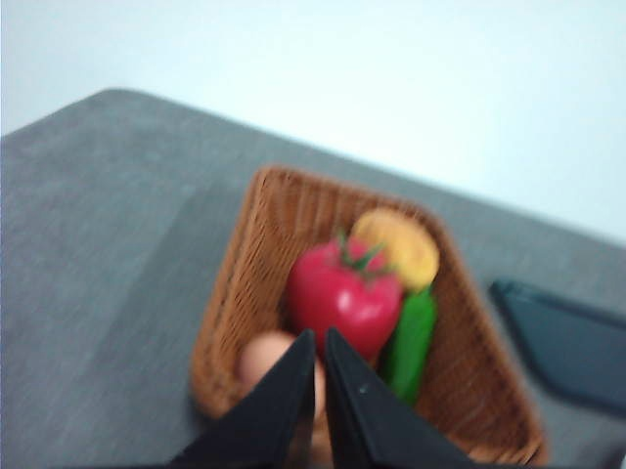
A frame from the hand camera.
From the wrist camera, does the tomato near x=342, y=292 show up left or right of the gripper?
Right.
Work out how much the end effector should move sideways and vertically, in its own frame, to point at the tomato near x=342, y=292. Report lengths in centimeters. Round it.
Right: 1 centimeter, down: 6 centimeters.
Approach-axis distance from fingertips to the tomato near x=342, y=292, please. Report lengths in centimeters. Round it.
~15 centimeters.
